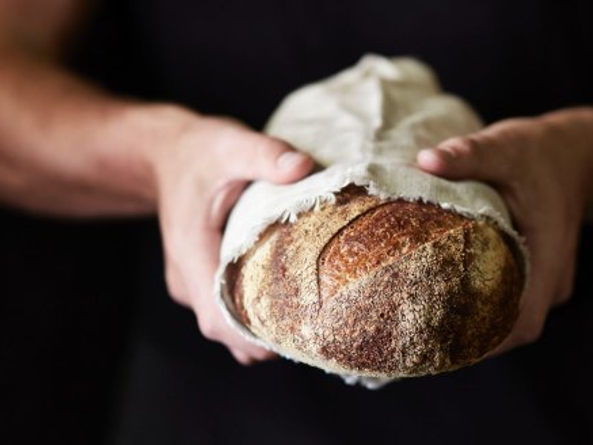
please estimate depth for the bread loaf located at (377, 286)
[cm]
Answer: approx. 67 cm
